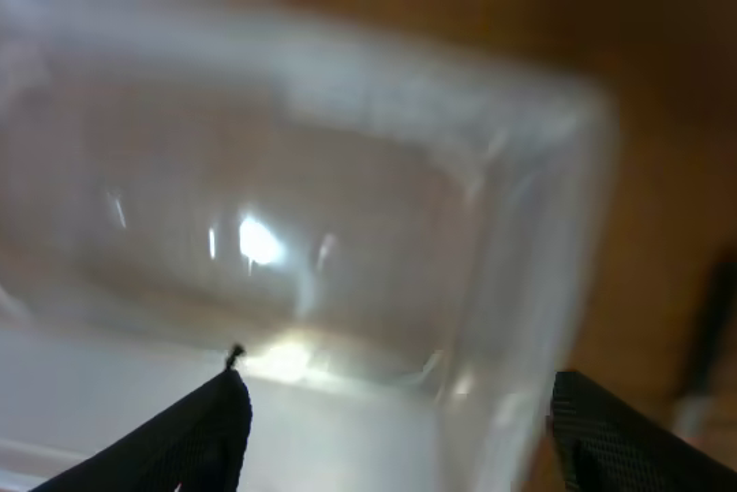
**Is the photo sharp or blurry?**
Blurry and out of focus.

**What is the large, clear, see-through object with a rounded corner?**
It is a clear plastic container.

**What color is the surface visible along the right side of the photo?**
The surface is brown.

**Quick one: fingertip distance to the tub near (538,274)? Answer in cm. Write numbers in words.**
eighteen centimetres

